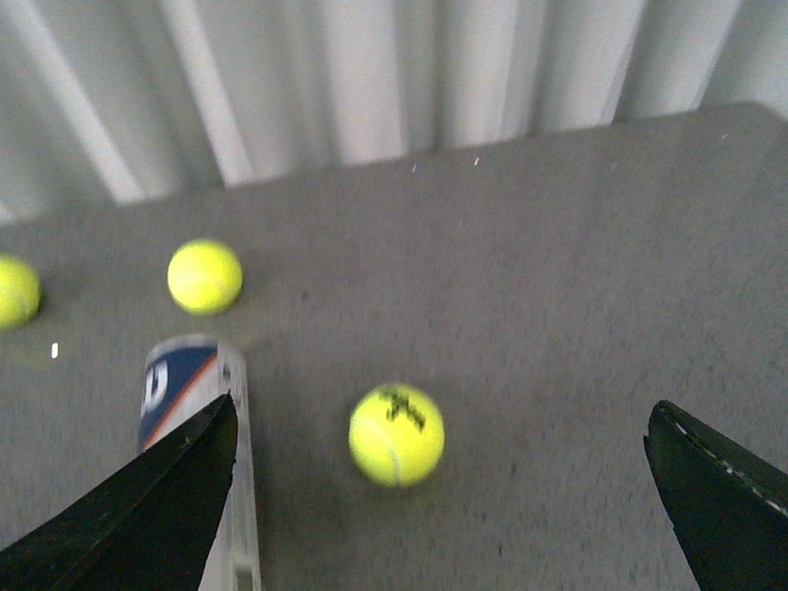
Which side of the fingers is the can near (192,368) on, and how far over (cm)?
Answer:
About 15.2 centimetres left.
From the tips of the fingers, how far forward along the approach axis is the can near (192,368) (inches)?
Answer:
The can near (192,368): 7.9 inches.
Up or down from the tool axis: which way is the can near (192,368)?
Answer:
It's down.
